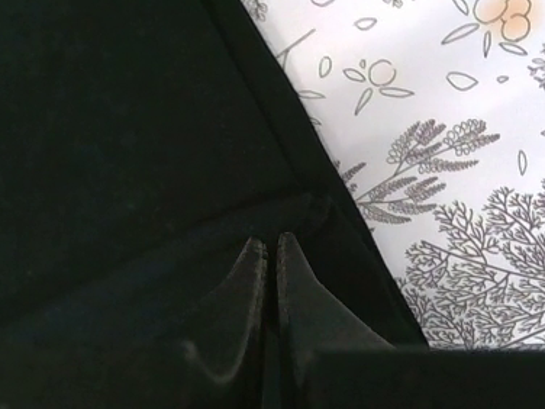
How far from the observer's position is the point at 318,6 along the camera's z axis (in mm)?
172

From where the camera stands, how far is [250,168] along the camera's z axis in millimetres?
186

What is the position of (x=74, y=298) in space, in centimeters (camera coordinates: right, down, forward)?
(-7.1, 3.4, 20.8)

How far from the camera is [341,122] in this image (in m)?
0.180

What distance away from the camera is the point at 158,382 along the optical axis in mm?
38

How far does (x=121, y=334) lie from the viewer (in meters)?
0.210

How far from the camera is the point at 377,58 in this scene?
0.174 metres

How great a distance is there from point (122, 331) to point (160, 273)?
0.092 ft

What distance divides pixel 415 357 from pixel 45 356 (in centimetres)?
2.3

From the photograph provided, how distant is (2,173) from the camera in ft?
0.647

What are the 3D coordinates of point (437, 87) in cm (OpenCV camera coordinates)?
(5.1, -3.6, 17.3)

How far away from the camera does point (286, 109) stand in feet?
0.592

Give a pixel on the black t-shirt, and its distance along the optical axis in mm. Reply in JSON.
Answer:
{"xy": [5, 38], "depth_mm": 187}

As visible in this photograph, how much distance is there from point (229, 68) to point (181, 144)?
0.029 meters

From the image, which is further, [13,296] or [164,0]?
[13,296]

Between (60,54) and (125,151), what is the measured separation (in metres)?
0.038

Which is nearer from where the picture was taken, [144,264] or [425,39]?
[425,39]
